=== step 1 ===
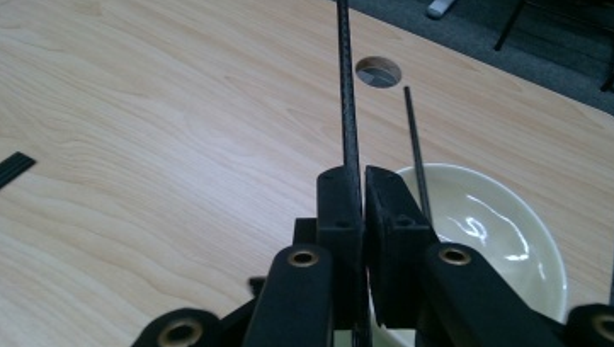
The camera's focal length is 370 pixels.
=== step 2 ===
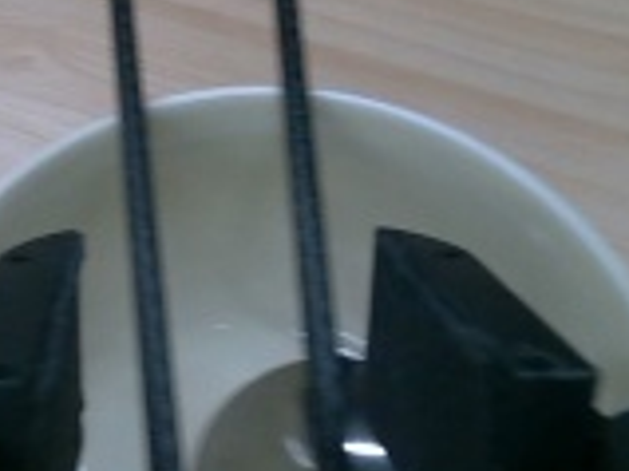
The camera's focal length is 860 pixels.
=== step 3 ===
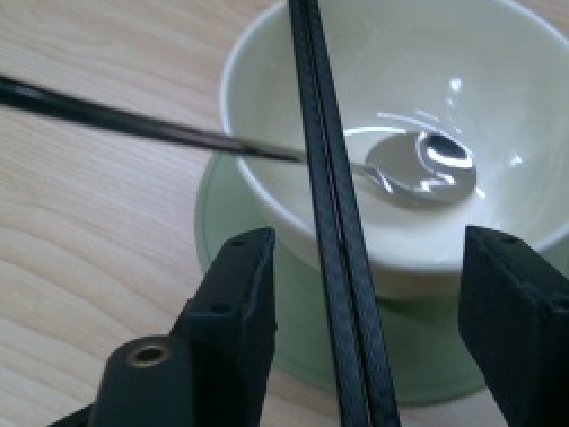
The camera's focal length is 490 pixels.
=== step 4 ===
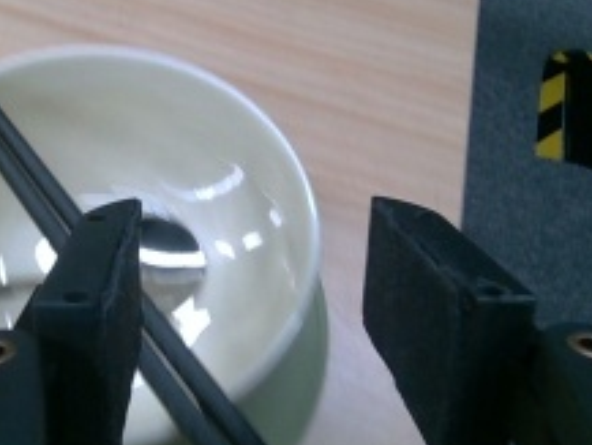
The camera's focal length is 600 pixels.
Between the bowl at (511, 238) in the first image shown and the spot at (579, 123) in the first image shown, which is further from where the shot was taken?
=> the spot at (579, 123) in the first image shown
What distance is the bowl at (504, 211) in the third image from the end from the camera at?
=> 15.5 cm
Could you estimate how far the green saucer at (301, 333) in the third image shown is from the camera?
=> 18.2 cm
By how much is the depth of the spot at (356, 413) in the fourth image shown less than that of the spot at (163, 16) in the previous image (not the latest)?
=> 6.6 cm
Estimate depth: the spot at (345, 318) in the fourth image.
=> 23.0 cm
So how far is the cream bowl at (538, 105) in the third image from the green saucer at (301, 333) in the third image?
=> 12.1 cm
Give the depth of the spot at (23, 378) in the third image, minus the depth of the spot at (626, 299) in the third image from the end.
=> 3.8 cm
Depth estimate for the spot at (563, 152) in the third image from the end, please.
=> 24.4 cm
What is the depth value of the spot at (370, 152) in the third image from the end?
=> 16.1 cm
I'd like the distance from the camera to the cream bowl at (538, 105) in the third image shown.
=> 17.2 cm
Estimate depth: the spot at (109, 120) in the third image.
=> 11.1 cm
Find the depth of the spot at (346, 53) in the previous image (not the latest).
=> 19.0 cm
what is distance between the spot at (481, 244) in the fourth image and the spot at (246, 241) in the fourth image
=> 93.5 cm
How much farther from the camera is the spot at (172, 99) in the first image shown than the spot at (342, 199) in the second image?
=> 18.2 cm
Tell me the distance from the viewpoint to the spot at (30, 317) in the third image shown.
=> 19.1 cm
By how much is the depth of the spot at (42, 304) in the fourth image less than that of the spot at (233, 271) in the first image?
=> 19.7 cm
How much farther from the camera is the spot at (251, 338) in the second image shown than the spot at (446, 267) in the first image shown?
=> 11.8 cm
